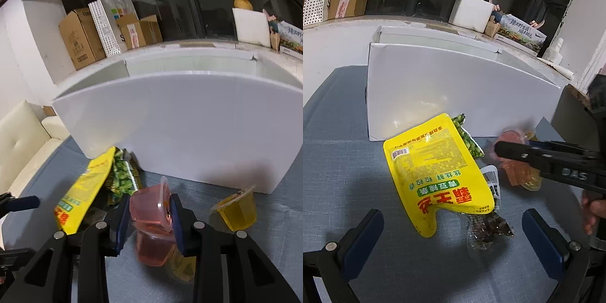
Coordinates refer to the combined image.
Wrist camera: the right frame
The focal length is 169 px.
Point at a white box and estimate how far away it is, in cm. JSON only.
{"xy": [443, 98], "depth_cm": 18.0}
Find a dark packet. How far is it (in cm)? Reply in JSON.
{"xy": [490, 226], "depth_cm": 15.3}
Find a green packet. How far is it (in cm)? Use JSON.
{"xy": [471, 144], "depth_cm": 20.3}
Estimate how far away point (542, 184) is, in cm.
23.2
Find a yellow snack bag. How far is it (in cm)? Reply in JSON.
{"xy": [435, 174], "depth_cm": 15.8}
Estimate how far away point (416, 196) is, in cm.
14.1
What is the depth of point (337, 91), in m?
0.241
